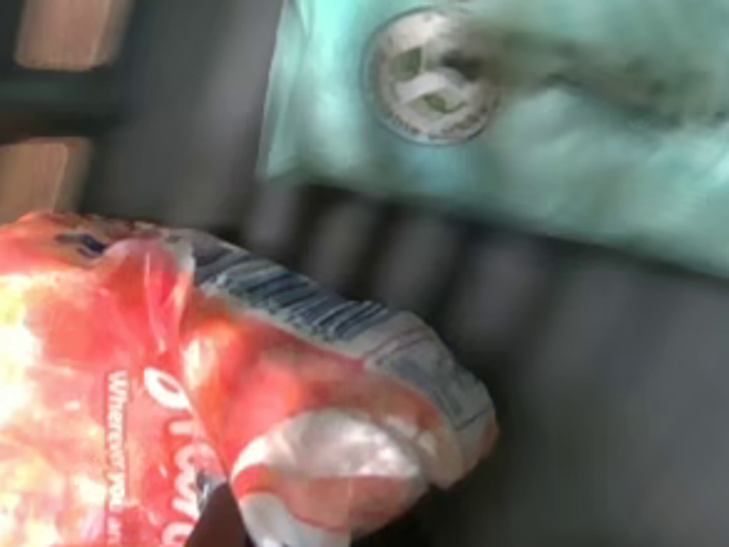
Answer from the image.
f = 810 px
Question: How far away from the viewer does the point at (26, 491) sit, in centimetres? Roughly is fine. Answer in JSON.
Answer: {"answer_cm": 9}

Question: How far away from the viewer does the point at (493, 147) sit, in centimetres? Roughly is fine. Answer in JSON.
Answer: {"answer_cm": 8}

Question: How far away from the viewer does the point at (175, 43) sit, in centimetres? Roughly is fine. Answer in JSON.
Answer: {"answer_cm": 10}

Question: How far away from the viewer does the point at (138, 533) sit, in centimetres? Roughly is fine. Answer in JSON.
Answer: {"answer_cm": 9}

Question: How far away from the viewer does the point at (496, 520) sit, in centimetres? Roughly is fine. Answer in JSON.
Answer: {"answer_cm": 12}

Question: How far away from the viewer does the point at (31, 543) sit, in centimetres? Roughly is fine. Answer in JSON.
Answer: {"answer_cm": 10}

